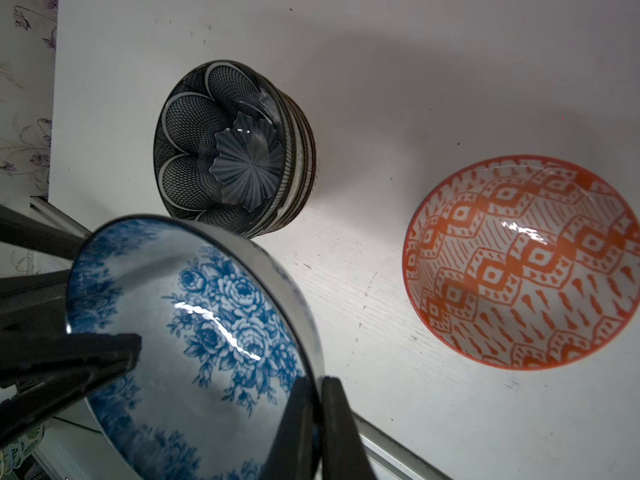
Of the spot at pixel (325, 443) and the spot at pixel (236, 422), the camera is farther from the spot at pixel (236, 422).
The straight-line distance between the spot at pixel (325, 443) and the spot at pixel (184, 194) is 0.195 m.
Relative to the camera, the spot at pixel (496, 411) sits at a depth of 0.239 m.
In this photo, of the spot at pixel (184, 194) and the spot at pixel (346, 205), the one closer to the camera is the spot at pixel (184, 194).
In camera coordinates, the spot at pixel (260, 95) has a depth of 0.179 m.
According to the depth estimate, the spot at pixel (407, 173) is 0.239 m from the camera.
